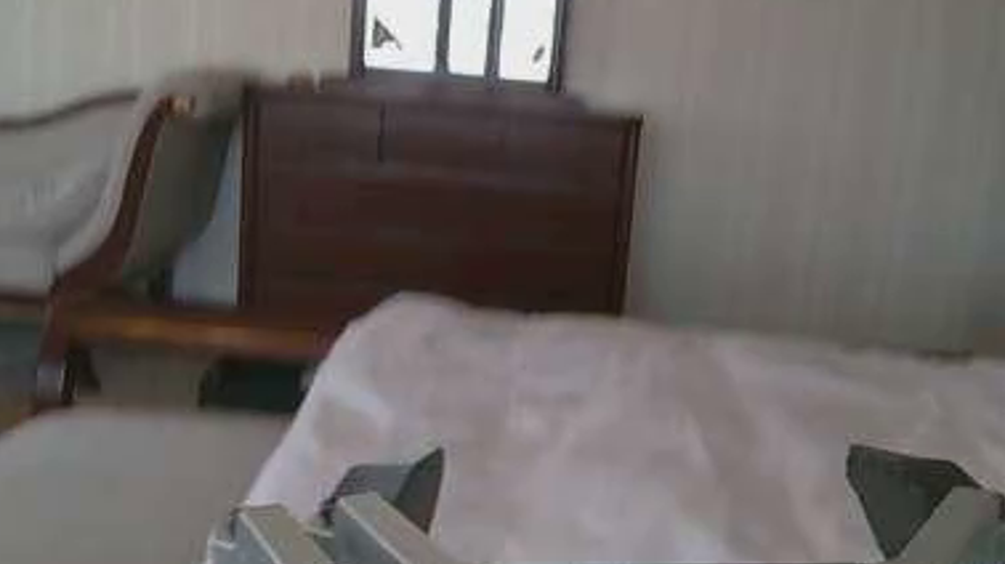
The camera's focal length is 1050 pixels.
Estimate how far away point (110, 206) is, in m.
2.771
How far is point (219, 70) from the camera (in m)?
2.932
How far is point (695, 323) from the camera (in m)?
3.680
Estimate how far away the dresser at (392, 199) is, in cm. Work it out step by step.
Physical size ≈ 113.3 cm
Edges: (242, 194), (630, 208)
Size in the image = sqrt((630 - 242)^2 + (208 - 194)^2) = 388 px
Depth = focal length * physical size / size in the image = 1050 * 113.3 / 388 = 306.6 cm
